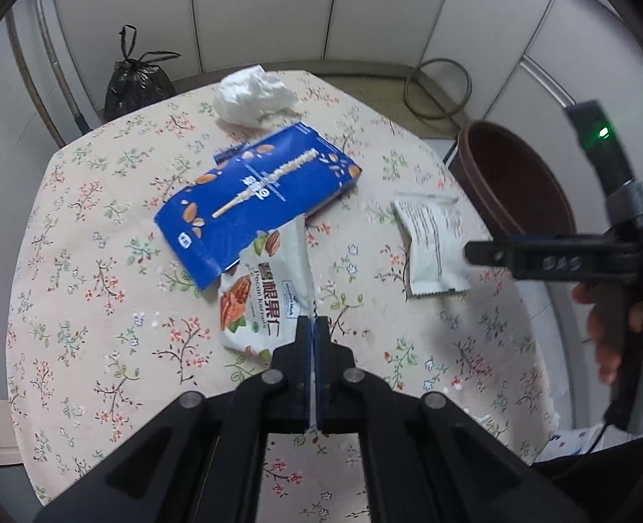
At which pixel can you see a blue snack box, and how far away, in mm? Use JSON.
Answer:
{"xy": [255, 199], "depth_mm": 203}

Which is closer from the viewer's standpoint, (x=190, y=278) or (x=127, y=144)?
(x=190, y=278)

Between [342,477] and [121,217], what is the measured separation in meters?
0.31

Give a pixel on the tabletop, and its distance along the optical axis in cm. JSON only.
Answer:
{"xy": [89, 289], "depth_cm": 17.4}

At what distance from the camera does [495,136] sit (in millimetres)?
336

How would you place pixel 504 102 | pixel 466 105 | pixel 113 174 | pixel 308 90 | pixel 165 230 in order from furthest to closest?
pixel 466 105 > pixel 504 102 > pixel 308 90 > pixel 113 174 > pixel 165 230

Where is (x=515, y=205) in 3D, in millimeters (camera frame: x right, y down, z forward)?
(390, -110, 407)

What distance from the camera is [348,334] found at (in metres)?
0.20

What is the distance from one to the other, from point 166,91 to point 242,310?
669mm

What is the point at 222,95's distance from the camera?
0.22 meters

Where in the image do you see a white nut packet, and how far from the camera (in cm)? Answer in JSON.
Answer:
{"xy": [263, 297], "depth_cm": 15.1}

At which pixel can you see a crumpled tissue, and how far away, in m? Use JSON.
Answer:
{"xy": [255, 97], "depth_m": 0.222}

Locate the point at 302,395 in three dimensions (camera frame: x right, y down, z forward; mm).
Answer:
(-6, 42, 74)

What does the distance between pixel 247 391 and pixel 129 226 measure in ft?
0.74

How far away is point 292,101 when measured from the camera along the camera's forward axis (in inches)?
10.62

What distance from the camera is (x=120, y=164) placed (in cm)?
22.4

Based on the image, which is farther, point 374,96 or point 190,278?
point 374,96

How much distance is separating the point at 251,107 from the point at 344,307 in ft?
0.72

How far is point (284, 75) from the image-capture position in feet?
1.09

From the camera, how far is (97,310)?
169 mm

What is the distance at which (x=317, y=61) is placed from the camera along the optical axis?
0.69 meters

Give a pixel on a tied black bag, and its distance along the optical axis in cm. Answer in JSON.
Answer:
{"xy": [136, 88], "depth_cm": 40.3}
